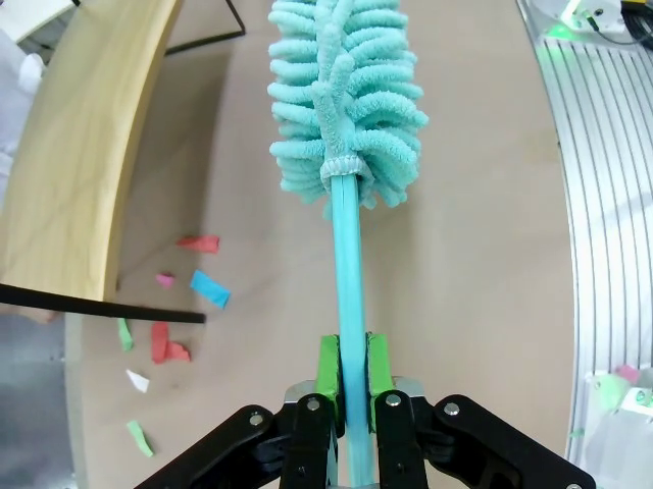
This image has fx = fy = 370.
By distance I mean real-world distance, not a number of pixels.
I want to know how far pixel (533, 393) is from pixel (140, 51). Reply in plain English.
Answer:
About 50.7 centimetres, straight-line.
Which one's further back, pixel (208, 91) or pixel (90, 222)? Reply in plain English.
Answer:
I think pixel (208, 91).
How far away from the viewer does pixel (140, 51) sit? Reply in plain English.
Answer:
Its depth is about 28.2 centimetres.
